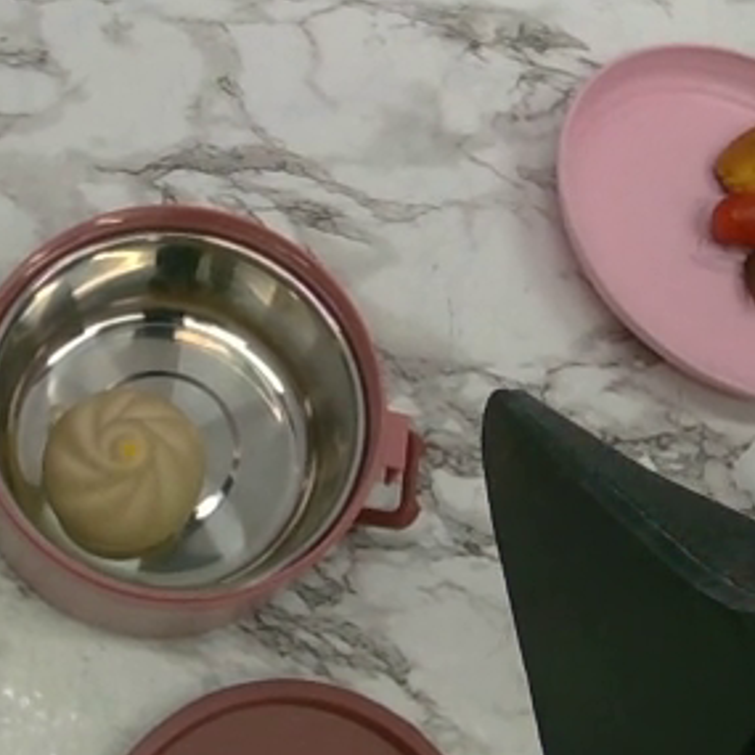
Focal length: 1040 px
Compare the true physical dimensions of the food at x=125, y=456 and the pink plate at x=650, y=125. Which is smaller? food
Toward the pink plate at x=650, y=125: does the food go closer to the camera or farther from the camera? farther
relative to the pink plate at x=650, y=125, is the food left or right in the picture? left
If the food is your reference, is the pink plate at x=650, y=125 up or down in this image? up
